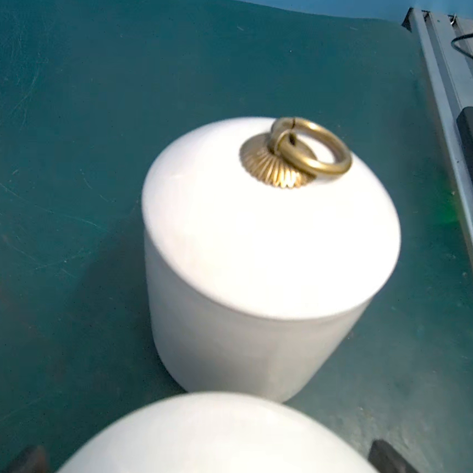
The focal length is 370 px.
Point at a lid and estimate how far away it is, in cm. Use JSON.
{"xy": [287, 253], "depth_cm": 9.3}
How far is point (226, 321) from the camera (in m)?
0.10
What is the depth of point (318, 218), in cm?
9.7
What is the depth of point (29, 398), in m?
0.14
